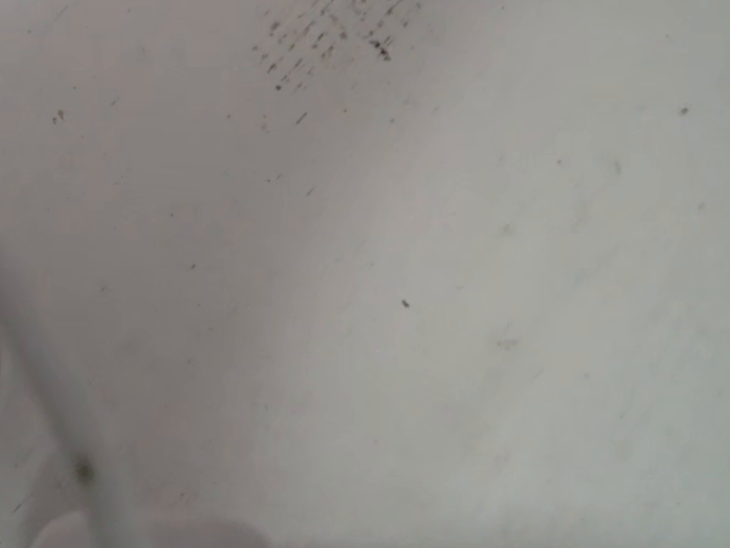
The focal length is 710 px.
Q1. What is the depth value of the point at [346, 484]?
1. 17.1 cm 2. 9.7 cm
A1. 1

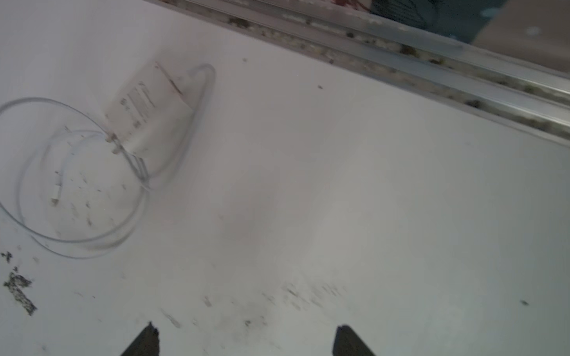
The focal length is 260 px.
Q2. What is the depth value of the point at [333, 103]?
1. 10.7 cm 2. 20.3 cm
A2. 2

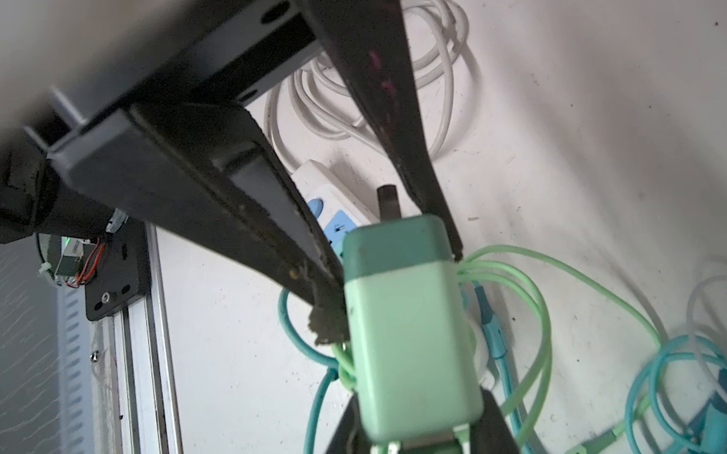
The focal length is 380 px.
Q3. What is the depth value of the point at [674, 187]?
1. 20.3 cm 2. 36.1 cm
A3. 1

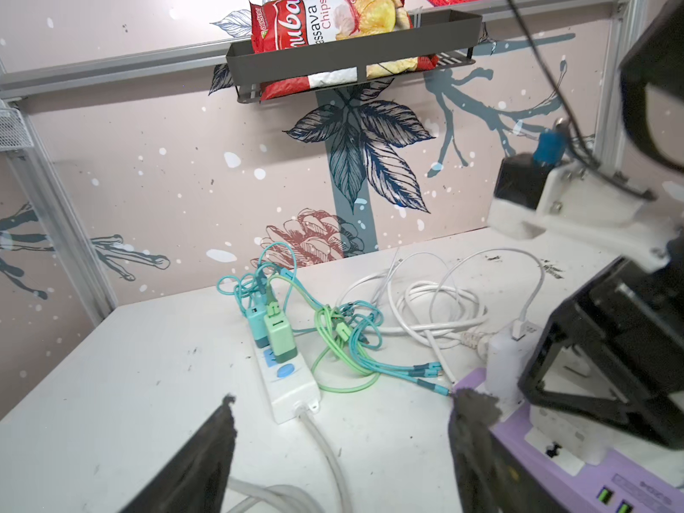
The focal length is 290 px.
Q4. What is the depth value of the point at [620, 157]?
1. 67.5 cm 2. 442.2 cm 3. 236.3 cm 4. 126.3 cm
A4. 1

